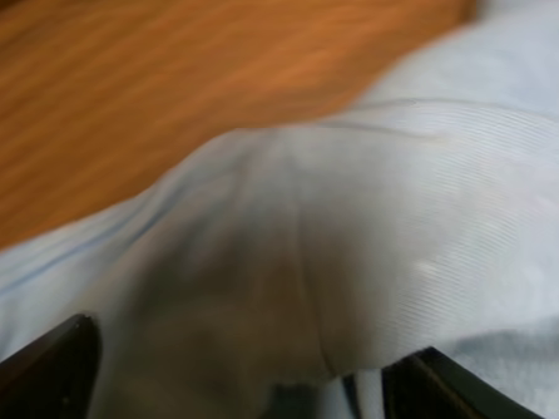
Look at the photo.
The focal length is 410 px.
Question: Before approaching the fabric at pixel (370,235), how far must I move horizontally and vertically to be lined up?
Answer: The move is 37 mm right and 14 mm up.

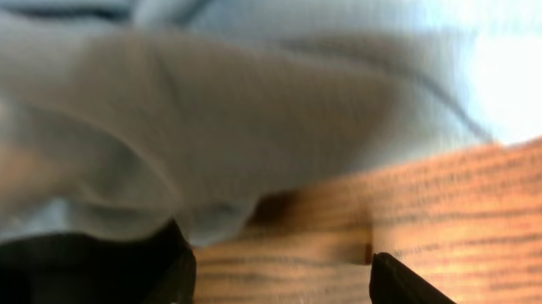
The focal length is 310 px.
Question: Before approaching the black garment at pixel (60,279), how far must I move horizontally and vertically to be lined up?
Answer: The move is 72 mm left and 9 mm down.

